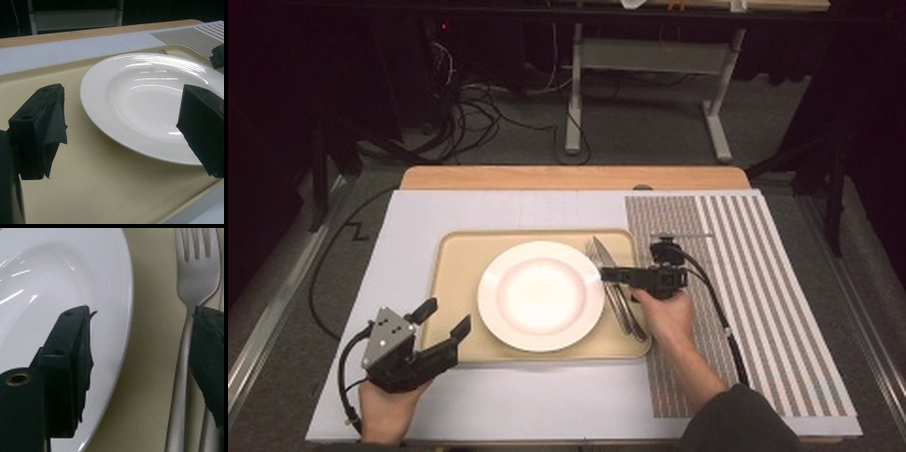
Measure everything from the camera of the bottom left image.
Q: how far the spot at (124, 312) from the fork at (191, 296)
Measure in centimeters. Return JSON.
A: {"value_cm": 4.2}
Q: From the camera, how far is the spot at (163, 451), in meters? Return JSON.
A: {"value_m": 0.129}
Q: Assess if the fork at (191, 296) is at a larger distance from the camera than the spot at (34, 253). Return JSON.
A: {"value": false}
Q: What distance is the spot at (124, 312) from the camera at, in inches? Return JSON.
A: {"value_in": 4.9}
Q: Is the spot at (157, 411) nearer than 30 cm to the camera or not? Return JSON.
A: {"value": true}
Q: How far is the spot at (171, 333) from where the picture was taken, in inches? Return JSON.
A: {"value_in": 5.8}
